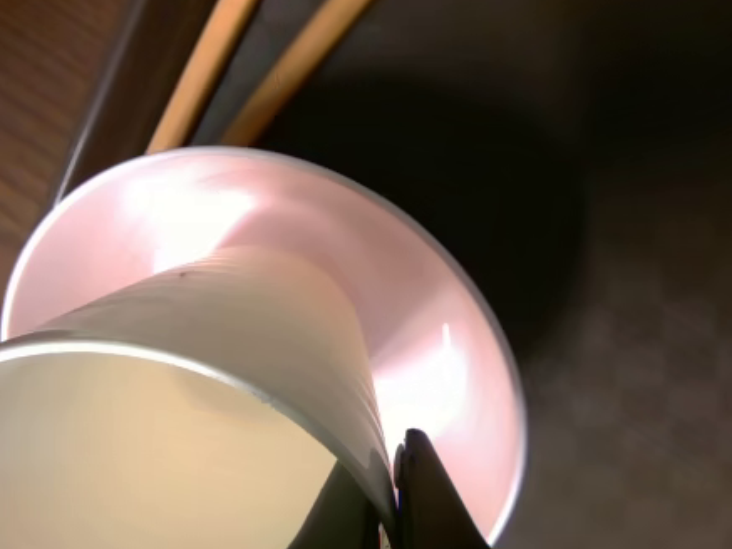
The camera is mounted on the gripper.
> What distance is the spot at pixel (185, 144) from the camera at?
0.150 metres
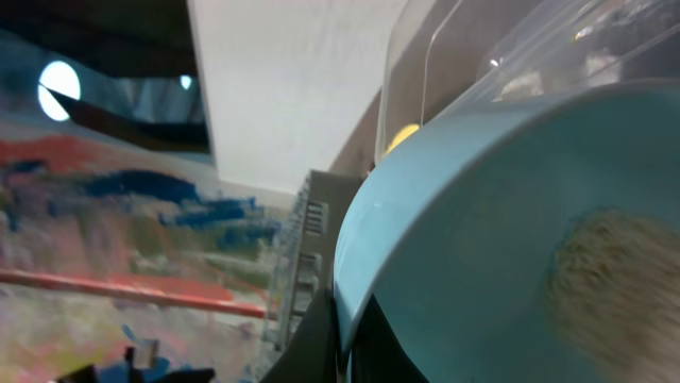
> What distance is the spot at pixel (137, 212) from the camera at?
1.153 metres
